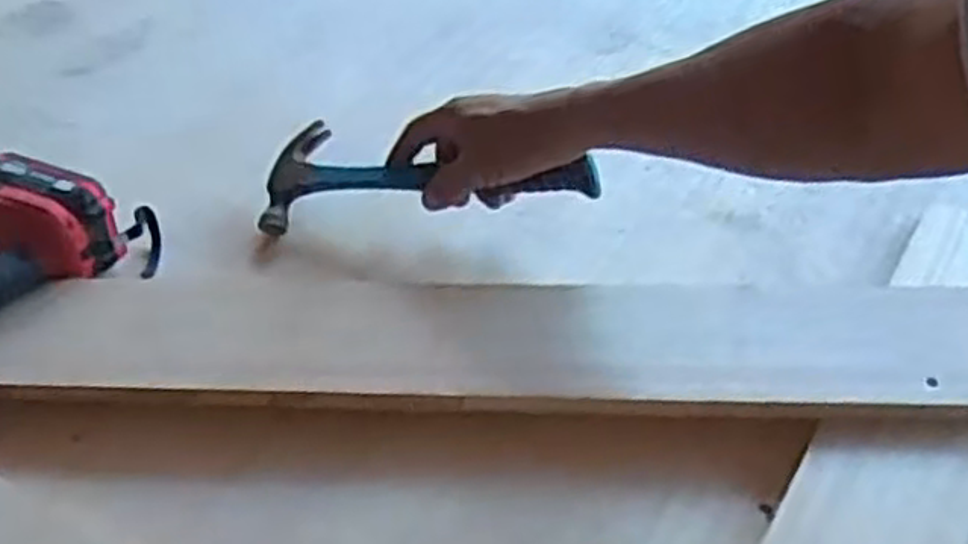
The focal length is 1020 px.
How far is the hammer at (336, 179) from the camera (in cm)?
80.2
